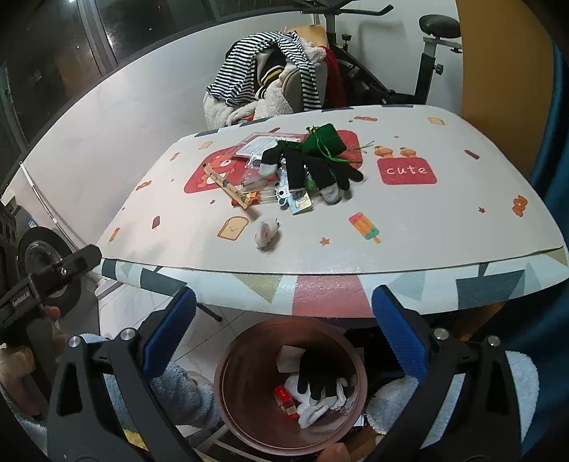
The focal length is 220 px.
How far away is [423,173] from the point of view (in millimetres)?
291

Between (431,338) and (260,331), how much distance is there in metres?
0.360

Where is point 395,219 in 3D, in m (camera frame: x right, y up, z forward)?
(0.139, 0.010, 0.251)

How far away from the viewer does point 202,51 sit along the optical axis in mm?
849

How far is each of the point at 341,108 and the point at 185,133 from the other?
35.84 inches

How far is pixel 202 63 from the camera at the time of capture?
89.2 centimetres

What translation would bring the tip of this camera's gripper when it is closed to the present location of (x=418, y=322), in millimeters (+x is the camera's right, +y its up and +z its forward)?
(51, 0, -61)

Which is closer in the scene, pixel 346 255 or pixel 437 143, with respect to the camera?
pixel 346 255

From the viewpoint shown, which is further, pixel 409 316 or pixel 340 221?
pixel 340 221

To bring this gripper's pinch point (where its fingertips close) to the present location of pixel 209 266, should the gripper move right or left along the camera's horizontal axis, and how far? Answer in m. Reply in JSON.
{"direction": "left", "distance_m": 0.104}

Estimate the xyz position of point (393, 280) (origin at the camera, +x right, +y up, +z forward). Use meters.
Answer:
(0.114, -0.055, 0.205)

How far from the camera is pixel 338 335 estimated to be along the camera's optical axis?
12.64 inches

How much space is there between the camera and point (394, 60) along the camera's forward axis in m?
0.876

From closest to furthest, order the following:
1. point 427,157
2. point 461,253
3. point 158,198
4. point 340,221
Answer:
point 461,253 → point 340,221 → point 427,157 → point 158,198

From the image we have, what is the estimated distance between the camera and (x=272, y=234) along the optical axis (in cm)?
27.5

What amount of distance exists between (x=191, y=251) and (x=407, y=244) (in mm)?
296

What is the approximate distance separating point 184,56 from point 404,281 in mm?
1336

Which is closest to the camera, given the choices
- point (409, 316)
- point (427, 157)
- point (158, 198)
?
point (409, 316)

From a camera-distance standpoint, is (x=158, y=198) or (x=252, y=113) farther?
(x=252, y=113)

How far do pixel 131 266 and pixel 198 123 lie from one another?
40.61 inches

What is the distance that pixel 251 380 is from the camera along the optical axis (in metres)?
0.385

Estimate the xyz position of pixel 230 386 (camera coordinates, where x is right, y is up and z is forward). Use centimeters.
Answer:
(-10.1, -29.7, 32.3)

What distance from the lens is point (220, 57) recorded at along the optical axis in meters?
0.924

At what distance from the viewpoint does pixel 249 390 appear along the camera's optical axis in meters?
0.371

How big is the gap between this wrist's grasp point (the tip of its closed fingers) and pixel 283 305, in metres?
0.110

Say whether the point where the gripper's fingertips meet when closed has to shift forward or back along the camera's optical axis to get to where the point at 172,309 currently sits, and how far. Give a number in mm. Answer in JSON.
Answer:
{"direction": "back", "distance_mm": 50}

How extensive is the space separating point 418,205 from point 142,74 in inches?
50.70
